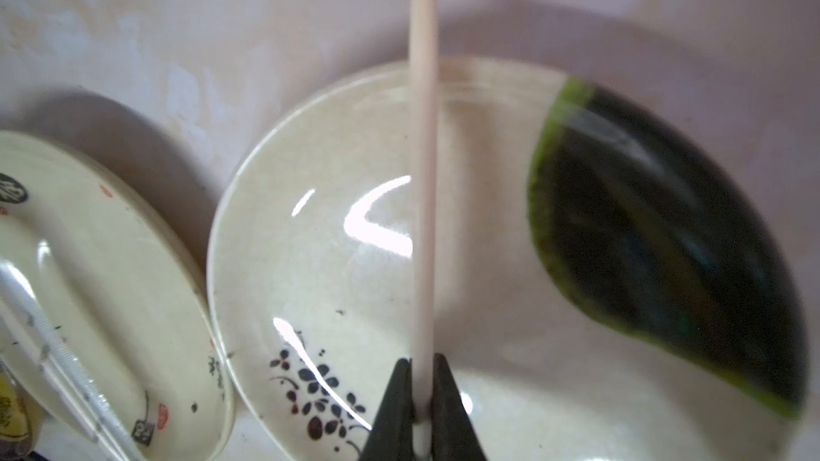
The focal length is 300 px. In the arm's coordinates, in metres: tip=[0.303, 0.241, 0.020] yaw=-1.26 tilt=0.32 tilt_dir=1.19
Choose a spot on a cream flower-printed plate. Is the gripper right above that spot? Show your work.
Cream flower-printed plate: pixel (327, 270)
Spot straight below the gripper: (428, 357)
Error right in the image ≈ -0.036 m
Error up in the image ≈ 0.026 m
Image right, in the arm's axes = (cos(yaw), sin(yaw)) = (cos(-1.26), sin(-1.26)) = (0.306, -0.952)
Image up, in the arm's axes = (-sin(yaw), cos(yaw)) = (0.952, 0.306)
Move = error right * image right + error up * image up = -0.036 * (0.306, -0.952) + 0.026 * (0.952, 0.306) = (0.014, 0.042) m
Target = tip + move = (0.303, 0.241) + (0.014, 0.042) = (0.317, 0.283) m
Length of the move = sqrt(0.014^2 + 0.042^2) = 0.044 m
Lined up (within 0.02 m)? 0.044 >= 0.02, so no
